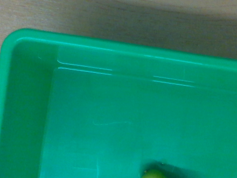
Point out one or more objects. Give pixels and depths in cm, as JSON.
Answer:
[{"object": "green bin", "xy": [21, 123], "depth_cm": 38.8}]

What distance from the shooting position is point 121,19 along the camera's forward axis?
464mm

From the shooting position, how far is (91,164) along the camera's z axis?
0.468 metres

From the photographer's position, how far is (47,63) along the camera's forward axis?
43.6 centimetres

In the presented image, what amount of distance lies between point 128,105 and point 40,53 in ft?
0.473

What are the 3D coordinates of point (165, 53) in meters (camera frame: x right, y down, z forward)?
(0.049, -0.037, 0.338)

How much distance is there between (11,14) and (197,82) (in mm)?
272

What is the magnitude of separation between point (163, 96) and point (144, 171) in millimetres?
112

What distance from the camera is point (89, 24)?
46.4 cm

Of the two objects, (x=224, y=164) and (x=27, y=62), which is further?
(x=224, y=164)

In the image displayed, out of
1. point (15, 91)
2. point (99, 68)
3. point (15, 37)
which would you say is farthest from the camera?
point (99, 68)

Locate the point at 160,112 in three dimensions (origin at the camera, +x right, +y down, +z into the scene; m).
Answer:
(0.060, 0.034, 0.467)

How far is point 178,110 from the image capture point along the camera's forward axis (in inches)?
18.39

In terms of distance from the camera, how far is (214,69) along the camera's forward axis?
0.343 metres

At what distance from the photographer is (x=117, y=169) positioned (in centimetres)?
47.0

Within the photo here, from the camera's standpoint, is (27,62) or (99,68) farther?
(99,68)

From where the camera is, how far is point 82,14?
463mm

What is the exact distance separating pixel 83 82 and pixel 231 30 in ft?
0.730
